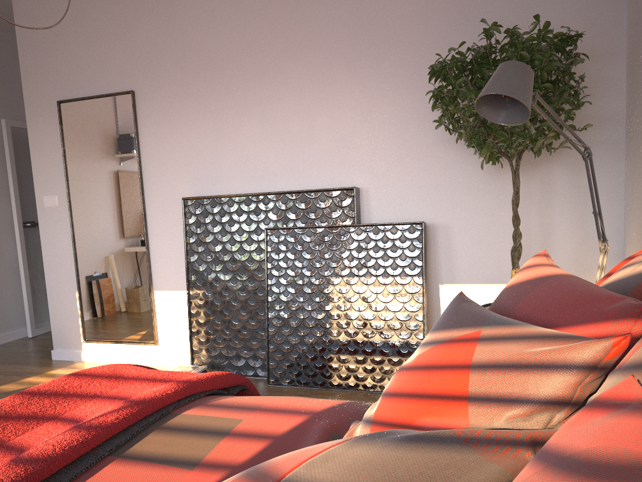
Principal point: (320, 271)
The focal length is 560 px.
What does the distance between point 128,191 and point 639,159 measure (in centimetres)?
326

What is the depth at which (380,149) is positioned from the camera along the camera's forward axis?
3.44 meters

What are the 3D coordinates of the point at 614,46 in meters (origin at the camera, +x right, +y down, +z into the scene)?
(1.56, -1.20, 2.95)

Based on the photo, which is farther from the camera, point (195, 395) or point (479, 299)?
point (479, 299)

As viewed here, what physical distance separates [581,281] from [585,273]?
2.02m

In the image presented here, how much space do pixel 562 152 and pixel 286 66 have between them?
1.76m

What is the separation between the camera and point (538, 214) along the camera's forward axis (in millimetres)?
3193

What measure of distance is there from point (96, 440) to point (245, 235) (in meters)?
2.41

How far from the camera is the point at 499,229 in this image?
3.27 m

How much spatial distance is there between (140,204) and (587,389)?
3.60 meters

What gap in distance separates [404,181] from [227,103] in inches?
51.7

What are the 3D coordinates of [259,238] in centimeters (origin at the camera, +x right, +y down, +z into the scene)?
(-41, -22, 369)

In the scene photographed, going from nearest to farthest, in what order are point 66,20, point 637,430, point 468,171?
point 637,430
point 468,171
point 66,20

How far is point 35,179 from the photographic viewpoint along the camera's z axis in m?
4.35

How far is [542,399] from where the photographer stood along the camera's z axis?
1015 mm

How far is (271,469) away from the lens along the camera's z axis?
805mm

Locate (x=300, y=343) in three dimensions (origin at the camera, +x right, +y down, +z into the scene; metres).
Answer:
(-0.13, 0.46, 3.52)

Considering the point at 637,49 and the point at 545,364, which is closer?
the point at 545,364

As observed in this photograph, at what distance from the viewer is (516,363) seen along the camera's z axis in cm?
108

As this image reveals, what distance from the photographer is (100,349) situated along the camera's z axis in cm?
438

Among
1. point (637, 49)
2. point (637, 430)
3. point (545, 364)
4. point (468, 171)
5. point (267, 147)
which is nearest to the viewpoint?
point (637, 430)

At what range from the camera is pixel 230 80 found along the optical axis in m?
3.70

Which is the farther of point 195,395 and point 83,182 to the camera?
point 83,182
